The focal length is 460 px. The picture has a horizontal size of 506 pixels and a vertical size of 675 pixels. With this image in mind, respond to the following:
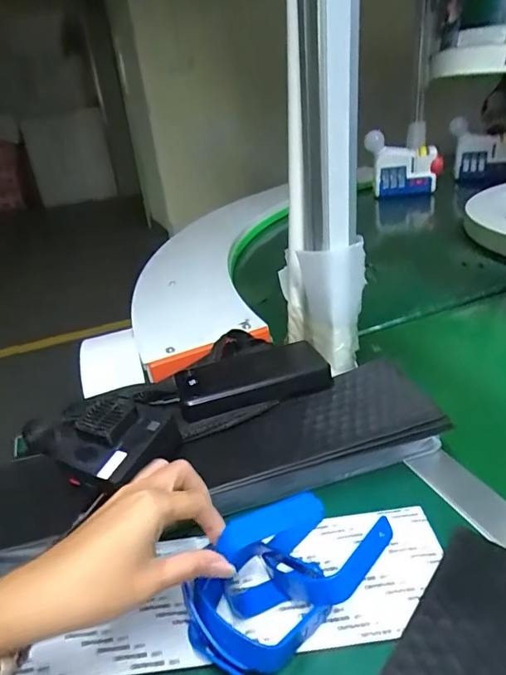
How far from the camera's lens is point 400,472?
432 mm

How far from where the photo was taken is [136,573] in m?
0.252

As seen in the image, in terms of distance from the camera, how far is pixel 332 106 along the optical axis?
1.320 ft

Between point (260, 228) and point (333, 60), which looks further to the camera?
point (260, 228)

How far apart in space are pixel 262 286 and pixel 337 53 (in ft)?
1.521

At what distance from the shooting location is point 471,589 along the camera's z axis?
315 mm

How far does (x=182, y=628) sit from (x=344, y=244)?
1.157 ft

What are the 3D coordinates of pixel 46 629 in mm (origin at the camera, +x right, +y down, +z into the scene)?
(-106, 150, 237)

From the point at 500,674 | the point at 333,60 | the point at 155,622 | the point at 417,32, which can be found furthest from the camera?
the point at 417,32

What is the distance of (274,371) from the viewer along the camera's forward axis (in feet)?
1.533

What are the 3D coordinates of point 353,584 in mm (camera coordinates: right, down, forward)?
(65, 159, 297)

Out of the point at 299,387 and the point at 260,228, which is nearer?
the point at 299,387

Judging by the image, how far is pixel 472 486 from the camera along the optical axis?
0.414m

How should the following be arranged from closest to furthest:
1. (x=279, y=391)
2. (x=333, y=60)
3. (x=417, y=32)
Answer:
(x=333, y=60), (x=279, y=391), (x=417, y=32)

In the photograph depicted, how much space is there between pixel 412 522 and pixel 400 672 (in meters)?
0.114

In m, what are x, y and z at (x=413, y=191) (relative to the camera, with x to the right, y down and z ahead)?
(0.499, -0.453, 1.434)

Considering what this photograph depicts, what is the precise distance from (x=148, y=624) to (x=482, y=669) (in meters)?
0.215

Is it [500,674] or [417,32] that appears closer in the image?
[500,674]

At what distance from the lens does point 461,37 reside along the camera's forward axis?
1.252m

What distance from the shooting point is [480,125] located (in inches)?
95.91

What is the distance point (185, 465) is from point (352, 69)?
360 millimetres

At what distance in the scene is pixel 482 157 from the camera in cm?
151.8
